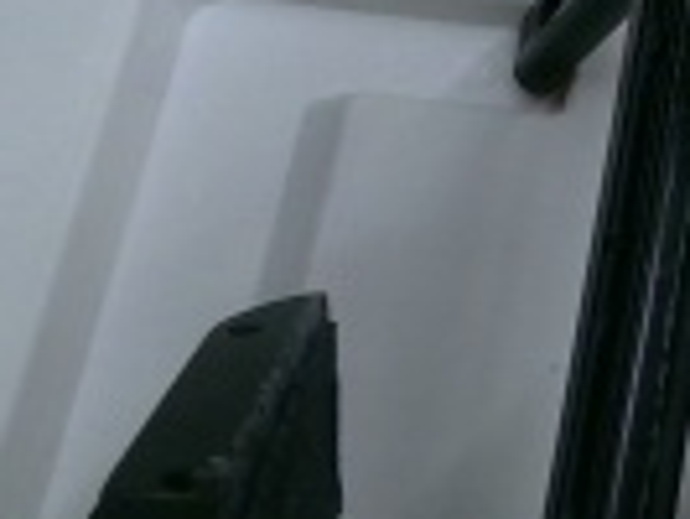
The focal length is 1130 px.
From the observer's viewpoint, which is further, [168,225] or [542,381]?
[168,225]

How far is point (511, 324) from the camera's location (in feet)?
0.441

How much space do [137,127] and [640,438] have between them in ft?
0.310

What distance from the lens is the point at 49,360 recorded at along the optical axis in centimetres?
14.9

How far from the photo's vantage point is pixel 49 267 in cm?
15.1

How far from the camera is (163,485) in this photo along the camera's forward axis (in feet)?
0.243

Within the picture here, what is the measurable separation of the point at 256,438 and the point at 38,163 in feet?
0.289

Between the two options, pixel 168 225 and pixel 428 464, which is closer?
pixel 428 464

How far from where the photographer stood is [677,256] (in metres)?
0.089

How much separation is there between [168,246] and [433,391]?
0.138ft

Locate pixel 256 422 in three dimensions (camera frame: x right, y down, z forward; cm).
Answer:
(-0.6, 1.2, 8.0)

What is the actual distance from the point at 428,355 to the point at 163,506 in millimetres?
68

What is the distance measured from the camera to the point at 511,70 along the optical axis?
14.9cm

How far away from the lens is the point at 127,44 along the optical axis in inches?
6.30

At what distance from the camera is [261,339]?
9.3 centimetres

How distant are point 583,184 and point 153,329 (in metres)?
0.058

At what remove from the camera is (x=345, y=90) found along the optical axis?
15.4cm

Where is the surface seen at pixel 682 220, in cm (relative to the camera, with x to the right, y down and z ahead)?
(2.8, -0.3, 9.0)

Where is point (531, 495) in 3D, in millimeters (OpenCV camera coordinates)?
(22, 27, 127)

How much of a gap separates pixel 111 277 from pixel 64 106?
24mm
